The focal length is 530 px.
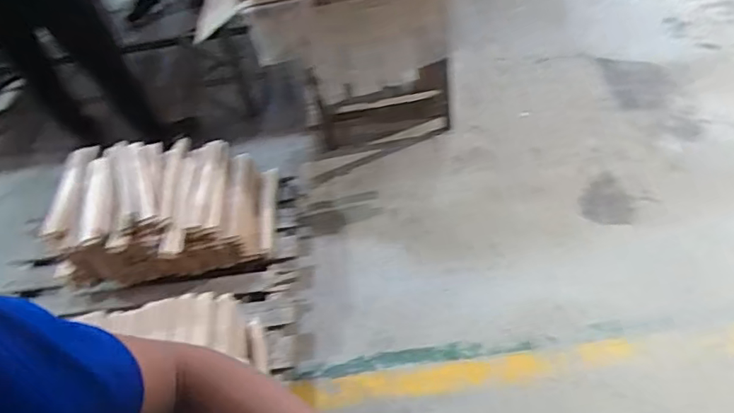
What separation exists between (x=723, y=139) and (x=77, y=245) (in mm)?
2093

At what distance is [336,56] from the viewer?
69.45 inches

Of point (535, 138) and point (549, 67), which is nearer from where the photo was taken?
point (535, 138)

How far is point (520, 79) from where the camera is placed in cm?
213.5

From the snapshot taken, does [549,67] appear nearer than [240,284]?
No

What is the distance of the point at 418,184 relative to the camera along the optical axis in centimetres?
192.9

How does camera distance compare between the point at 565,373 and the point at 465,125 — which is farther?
the point at 465,125

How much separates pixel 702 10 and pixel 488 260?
1455 millimetres

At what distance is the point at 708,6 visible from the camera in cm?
213.1

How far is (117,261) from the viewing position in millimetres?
1660

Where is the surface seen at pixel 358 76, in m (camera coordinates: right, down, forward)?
(-0.027, -0.437, 1.770)

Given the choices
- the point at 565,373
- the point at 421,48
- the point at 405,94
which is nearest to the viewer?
the point at 565,373

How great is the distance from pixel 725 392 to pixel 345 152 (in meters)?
1.48

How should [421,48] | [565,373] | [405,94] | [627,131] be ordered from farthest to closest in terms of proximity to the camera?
[405,94] → [627,131] → [421,48] → [565,373]

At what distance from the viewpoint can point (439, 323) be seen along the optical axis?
5.075 ft

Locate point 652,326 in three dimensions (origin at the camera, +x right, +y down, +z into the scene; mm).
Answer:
(765, 321, 1410)

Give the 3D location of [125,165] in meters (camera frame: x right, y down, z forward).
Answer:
(-0.813, -0.139, 1.769)

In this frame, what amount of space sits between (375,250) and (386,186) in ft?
0.97

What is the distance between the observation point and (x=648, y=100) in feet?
6.23

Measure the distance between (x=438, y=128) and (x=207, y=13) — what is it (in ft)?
3.11

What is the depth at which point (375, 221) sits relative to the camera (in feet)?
6.11

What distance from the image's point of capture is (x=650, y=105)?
1889mm

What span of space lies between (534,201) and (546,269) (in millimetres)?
276
